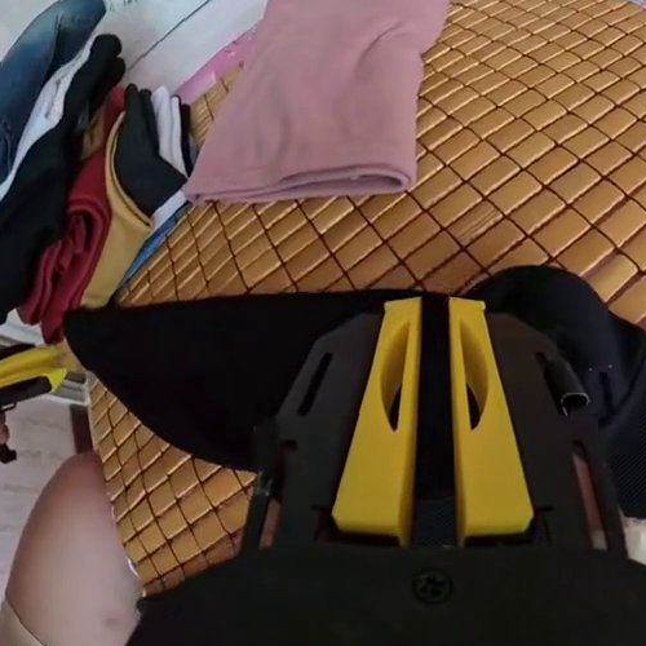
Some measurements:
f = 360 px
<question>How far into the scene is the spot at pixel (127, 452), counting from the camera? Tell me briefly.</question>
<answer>The depth is 12.5 inches.</answer>
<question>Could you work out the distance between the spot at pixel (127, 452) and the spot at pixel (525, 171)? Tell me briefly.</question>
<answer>It comes to 16.2 inches.</answer>
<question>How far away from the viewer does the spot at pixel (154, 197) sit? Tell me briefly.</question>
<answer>I'd say 13.6 inches.</answer>
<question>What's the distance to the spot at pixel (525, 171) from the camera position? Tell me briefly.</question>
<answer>It's roughly 8.2 inches from the lens.</answer>
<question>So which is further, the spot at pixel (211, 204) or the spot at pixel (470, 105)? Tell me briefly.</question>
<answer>My answer is the spot at pixel (211, 204).</answer>
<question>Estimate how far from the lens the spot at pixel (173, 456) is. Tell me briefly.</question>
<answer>Looks like 11.2 inches.</answer>
